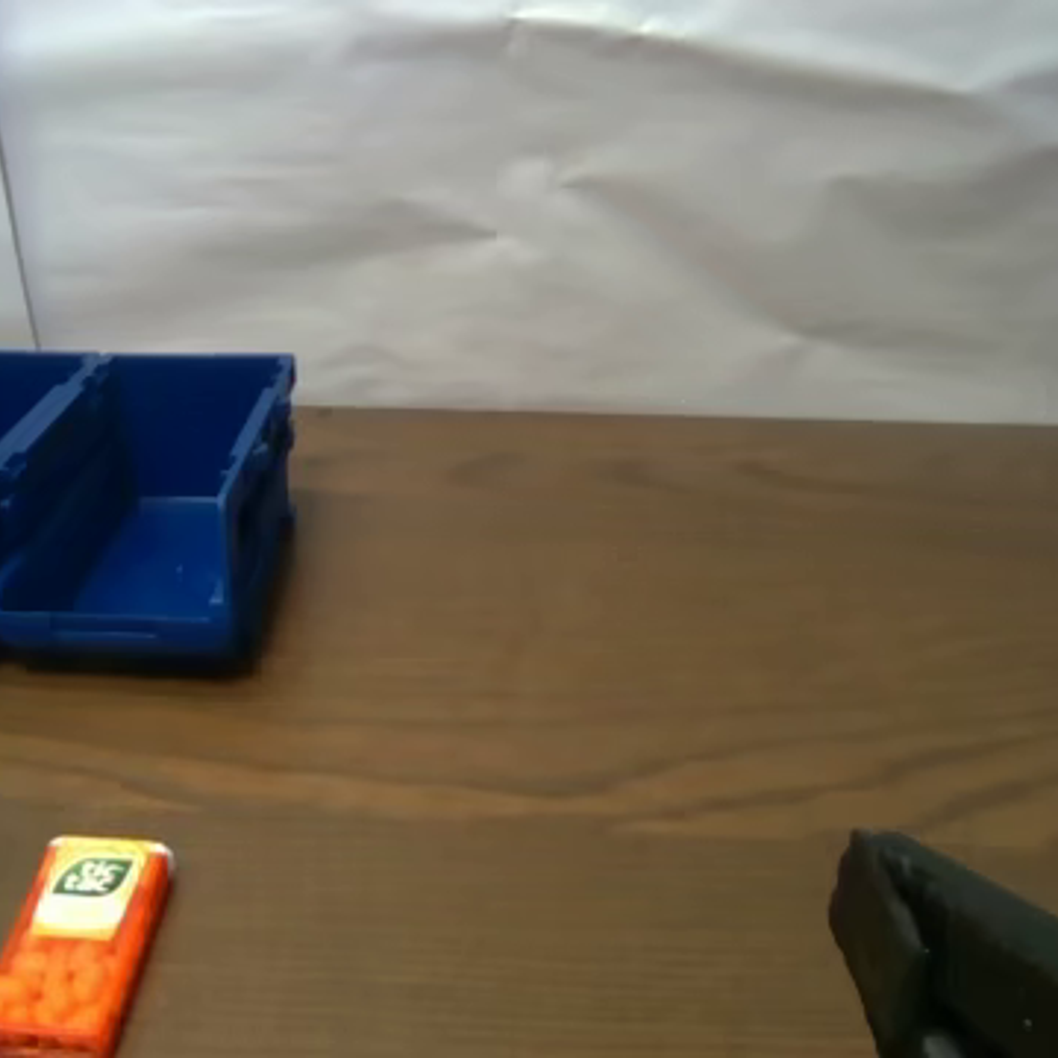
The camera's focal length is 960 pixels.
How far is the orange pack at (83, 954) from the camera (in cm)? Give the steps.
Actual size: about 3.6 cm
Edge pixels: (13, 930), (135, 973)
Apparent size = sqrt((135 - 13)^2 + (973 - 930)^2) = 129 px
Distance = focal length * actual size / apparent size = 960 * 3.6 / 129 = 26.8 cm
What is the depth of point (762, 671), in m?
0.379
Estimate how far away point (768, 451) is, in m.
0.539
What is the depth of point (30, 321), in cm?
62.2
